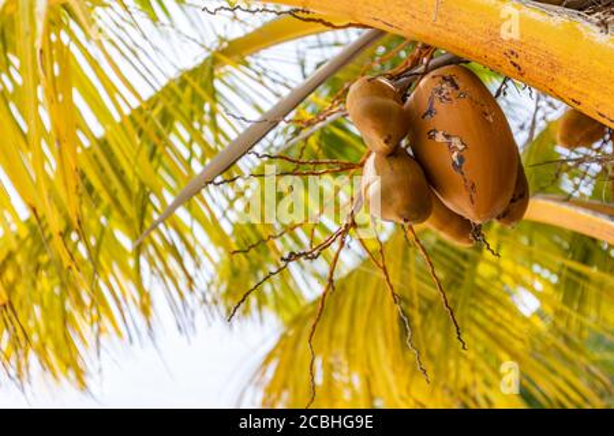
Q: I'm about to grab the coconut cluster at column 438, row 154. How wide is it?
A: 0.31 m
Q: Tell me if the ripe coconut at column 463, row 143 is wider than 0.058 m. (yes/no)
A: yes
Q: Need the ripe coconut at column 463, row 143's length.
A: 0.23 m
